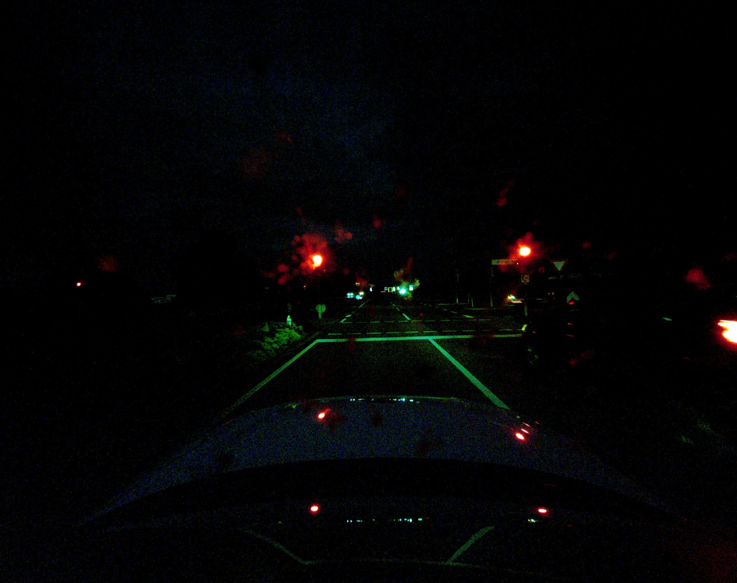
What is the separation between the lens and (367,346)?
7527 millimetres

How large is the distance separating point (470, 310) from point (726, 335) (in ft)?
60.5

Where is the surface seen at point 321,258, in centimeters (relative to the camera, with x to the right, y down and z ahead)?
(-280, -169, 1477)

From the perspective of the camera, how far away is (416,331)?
10.2 metres

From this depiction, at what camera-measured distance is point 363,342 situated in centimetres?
817

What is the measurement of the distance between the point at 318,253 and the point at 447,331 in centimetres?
833

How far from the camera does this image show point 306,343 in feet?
27.1

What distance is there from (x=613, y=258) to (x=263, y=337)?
15.6 metres

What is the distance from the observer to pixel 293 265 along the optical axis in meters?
39.8

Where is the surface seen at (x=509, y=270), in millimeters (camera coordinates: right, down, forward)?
(7072, -989, 14372)

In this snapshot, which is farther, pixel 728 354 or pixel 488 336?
pixel 488 336

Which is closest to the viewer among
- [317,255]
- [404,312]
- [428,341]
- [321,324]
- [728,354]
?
[728,354]

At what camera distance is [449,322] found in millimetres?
12796

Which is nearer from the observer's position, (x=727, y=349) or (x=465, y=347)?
(x=727, y=349)

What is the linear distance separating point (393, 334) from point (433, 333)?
4.50ft

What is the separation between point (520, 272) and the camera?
14094 mm

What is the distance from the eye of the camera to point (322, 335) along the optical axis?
958 cm

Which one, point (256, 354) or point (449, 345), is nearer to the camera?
point (256, 354)

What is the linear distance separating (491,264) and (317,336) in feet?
55.6

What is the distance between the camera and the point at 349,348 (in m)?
7.32

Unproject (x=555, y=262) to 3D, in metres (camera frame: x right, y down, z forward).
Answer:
(9.43, -1.40, 14.32)

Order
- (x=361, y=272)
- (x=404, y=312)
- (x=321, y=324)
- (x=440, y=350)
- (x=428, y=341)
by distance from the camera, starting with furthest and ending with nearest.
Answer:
(x=361, y=272) → (x=404, y=312) → (x=321, y=324) → (x=428, y=341) → (x=440, y=350)

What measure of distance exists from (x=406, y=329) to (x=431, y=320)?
347 cm
